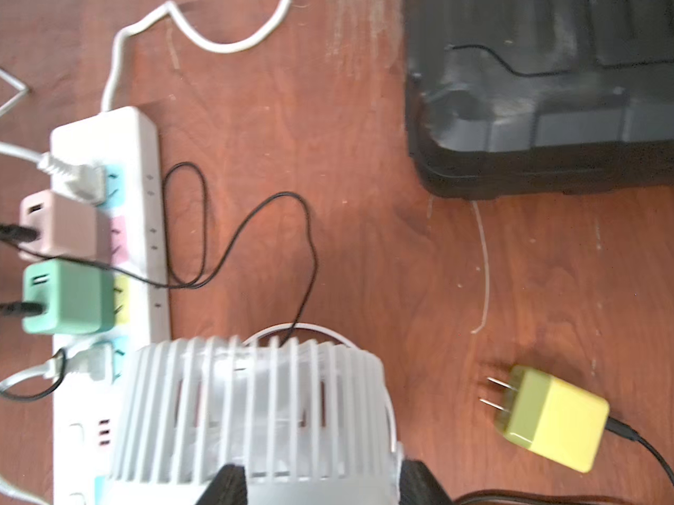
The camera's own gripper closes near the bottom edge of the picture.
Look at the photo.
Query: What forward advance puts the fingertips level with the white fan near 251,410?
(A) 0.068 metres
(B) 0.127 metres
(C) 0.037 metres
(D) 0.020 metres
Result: C
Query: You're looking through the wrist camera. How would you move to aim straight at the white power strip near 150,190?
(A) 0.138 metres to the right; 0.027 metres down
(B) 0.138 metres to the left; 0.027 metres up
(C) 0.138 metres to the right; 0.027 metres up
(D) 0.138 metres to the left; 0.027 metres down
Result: B
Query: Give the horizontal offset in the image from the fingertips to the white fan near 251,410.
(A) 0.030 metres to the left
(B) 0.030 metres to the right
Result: A
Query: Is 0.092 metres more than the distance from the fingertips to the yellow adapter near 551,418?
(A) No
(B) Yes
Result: A
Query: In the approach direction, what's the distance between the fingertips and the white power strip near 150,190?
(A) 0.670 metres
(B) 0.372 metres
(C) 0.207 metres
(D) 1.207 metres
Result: C
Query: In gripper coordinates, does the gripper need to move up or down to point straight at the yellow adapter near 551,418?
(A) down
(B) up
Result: A
